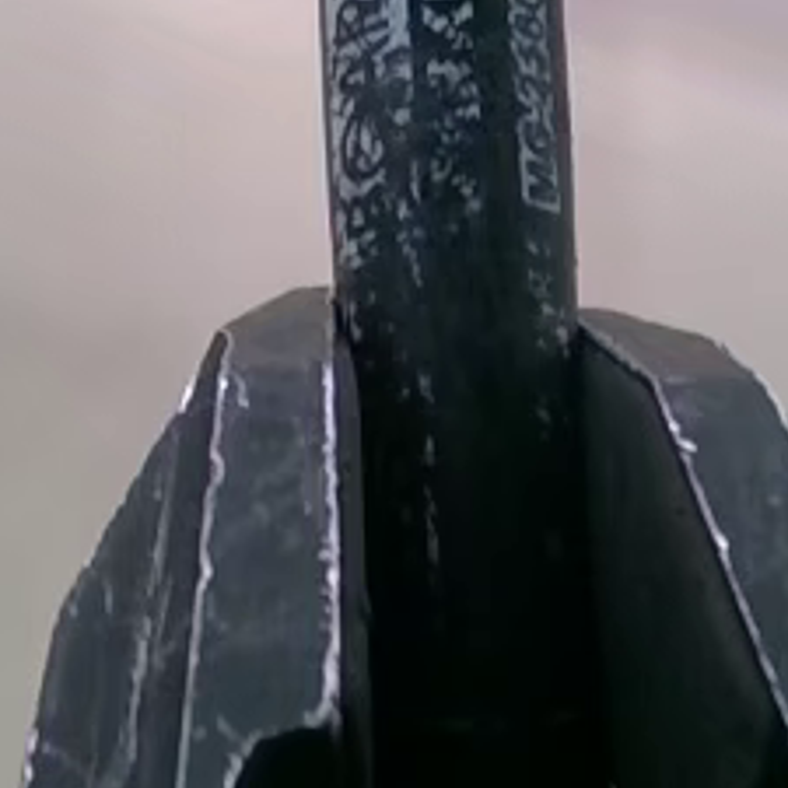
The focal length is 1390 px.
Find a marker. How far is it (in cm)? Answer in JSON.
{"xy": [439, 155], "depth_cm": 8.7}
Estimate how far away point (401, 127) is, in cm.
8.9
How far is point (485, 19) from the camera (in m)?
0.090
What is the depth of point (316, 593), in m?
0.060
